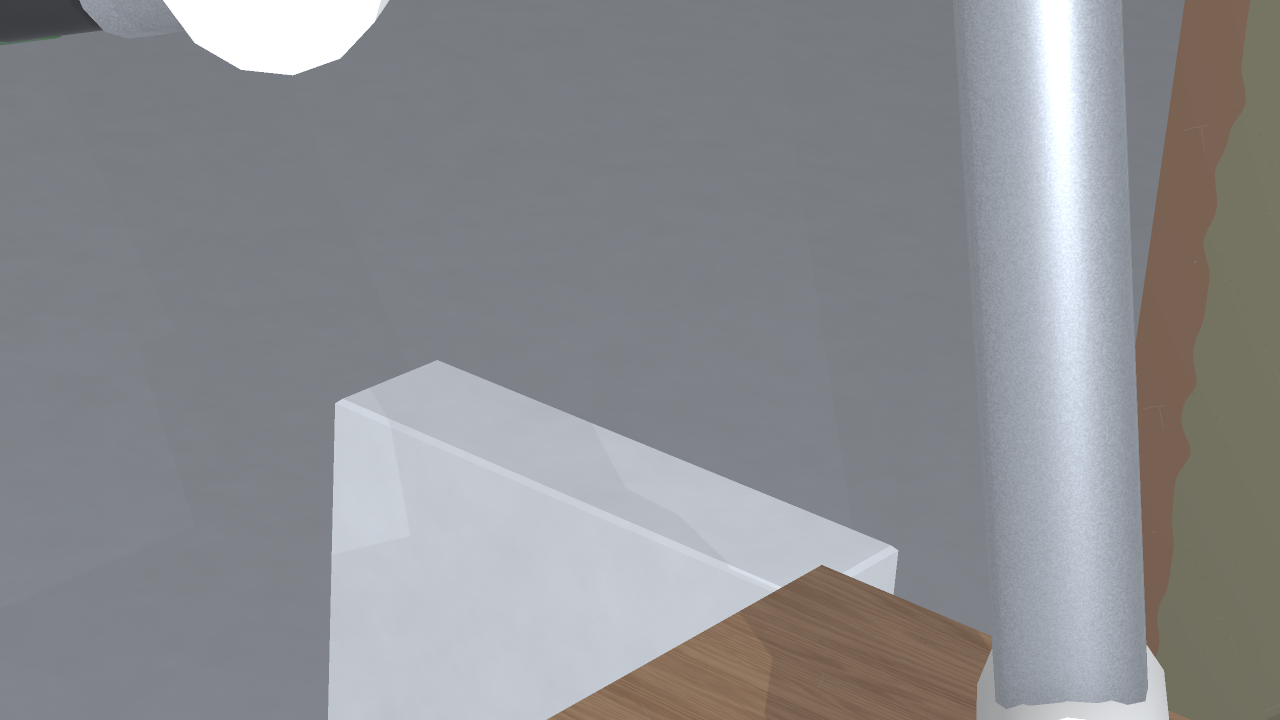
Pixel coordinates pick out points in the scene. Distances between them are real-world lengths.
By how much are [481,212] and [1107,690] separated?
9.481 ft

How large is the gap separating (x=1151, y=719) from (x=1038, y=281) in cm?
17.8

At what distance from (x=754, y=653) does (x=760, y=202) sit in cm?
267.8

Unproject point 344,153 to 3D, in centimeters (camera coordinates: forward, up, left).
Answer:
(405.9, 28.7, 41.1)

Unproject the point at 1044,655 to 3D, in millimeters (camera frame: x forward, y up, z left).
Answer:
(1032, -105, -143)

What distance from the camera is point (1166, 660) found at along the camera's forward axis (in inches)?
66.66

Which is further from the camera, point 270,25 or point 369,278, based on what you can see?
point 369,278

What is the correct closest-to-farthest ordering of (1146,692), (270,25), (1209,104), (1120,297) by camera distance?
(270,25) < (1120,297) < (1146,692) < (1209,104)

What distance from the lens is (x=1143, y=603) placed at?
104.6 centimetres

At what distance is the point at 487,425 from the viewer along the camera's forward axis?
217.6 cm

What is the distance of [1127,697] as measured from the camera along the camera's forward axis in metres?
1.042

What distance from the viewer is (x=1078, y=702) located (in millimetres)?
1036

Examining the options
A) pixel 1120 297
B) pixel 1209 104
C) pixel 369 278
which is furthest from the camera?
pixel 369 278

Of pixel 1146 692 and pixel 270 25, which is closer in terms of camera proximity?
pixel 270 25

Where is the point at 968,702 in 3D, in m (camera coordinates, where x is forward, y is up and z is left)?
(1.305, -0.153, -0.147)

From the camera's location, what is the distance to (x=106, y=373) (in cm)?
334.4

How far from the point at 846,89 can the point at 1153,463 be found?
283.5cm

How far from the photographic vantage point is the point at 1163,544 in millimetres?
1672

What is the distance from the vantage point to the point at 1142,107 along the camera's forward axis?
446.6 centimetres

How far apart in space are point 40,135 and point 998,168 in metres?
3.236

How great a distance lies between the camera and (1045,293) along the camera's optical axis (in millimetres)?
976

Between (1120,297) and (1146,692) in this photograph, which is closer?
(1120,297)

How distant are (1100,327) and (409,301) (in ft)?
8.680
